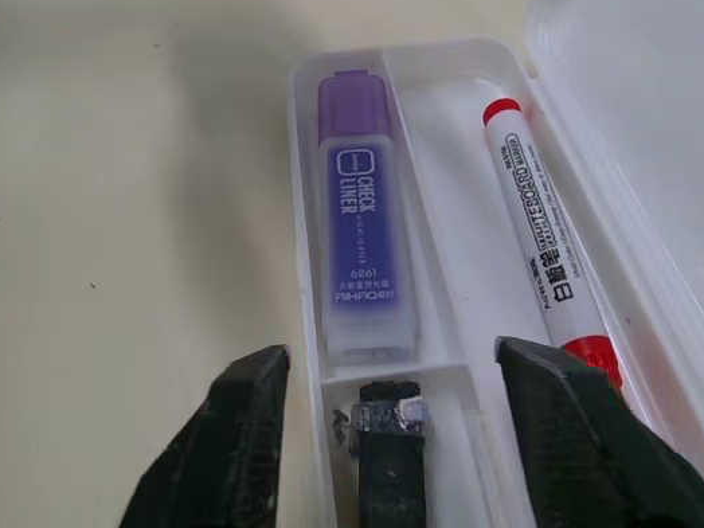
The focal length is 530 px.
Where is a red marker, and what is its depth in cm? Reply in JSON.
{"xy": [546, 259], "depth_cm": 14.7}
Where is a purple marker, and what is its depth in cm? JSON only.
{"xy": [362, 246], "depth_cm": 14.8}
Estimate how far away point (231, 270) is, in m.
0.167
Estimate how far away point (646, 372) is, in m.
0.135
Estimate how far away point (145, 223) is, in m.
0.178
